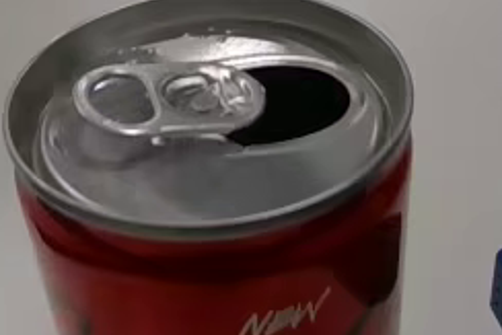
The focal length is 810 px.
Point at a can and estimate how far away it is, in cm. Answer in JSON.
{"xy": [217, 319], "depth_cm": 9.2}
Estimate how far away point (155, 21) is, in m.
0.121
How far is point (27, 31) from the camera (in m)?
0.329
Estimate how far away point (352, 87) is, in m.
0.107
